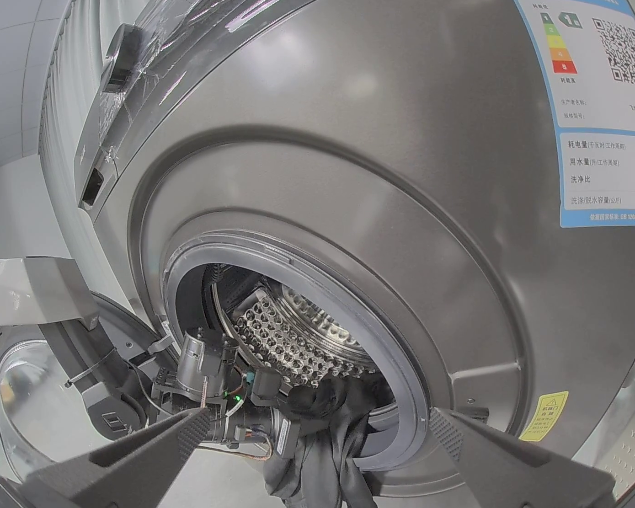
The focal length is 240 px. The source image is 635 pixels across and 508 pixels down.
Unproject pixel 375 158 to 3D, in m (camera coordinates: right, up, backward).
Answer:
(0.025, 0.041, -0.100)

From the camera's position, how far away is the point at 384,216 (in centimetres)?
11.0

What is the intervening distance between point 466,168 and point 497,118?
0.076 feet

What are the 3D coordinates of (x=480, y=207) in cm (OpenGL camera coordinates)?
(6.5, 2.1, -8.6)

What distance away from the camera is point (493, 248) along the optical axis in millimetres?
88

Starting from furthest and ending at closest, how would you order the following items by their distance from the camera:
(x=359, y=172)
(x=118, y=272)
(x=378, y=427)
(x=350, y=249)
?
(x=118, y=272), (x=378, y=427), (x=350, y=249), (x=359, y=172)

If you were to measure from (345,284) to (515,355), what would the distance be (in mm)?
105

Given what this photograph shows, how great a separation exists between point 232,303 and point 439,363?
37.3 centimetres

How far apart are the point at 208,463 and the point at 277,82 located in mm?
918

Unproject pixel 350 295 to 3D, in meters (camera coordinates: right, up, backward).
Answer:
(0.019, -0.024, -0.137)

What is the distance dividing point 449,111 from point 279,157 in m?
0.083

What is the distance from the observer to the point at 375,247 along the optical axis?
0.394 ft

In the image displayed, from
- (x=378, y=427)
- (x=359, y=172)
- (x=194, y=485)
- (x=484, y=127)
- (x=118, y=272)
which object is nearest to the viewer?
(x=484, y=127)

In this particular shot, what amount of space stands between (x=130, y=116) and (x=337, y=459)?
0.419m

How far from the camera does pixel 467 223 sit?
9.1 cm

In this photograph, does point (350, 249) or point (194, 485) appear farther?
point (194, 485)

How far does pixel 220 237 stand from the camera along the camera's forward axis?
167 mm

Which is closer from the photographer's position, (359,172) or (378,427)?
(359,172)

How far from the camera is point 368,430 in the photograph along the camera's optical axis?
0.838 feet

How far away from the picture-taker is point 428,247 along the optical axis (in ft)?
0.345

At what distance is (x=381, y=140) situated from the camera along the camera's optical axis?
9.5 centimetres

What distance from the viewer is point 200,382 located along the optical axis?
7.77 inches

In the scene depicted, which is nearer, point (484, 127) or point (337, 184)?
point (484, 127)
